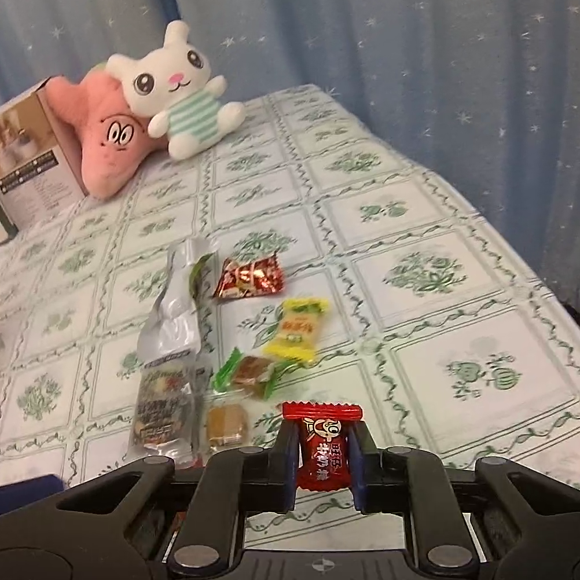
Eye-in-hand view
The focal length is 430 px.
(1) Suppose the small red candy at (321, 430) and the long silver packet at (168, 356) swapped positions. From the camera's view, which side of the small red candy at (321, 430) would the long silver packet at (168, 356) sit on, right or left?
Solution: right
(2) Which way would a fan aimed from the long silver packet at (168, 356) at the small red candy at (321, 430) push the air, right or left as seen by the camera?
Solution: right
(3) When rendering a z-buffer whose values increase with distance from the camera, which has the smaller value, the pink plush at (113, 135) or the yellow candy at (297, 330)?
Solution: the yellow candy
